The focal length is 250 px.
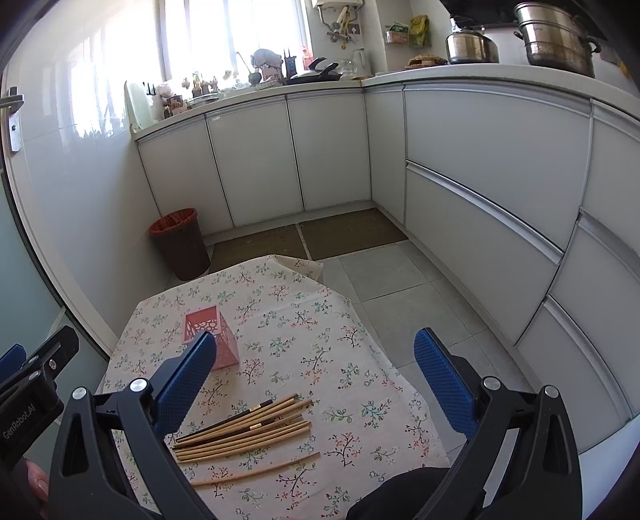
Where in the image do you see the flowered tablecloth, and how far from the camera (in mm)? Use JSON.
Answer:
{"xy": [304, 320], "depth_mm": 505}

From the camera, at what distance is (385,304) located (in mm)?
857

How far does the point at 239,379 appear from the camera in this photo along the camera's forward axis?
1.327ft

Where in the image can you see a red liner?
[179,219]

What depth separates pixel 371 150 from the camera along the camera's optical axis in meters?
1.209

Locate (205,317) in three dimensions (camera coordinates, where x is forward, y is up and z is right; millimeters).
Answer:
(427, -102, -210)

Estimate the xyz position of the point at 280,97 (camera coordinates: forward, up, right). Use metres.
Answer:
(0.980, 0.800, -0.172)

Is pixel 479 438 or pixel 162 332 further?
pixel 162 332

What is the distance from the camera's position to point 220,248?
4.364 feet

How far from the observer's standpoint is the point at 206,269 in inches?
46.37

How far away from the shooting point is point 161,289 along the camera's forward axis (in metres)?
1.056

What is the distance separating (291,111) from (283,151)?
0.217 metres

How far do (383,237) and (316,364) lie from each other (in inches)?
36.11

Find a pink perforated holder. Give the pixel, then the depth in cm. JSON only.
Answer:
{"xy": [224, 340], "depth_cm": 39.3}

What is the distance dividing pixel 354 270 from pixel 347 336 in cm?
60.1

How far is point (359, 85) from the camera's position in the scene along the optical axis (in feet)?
3.249

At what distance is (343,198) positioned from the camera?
1.374 meters

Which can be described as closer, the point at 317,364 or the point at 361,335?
the point at 317,364

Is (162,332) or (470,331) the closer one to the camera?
(162,332)

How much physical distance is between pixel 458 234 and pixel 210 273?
3.615ft
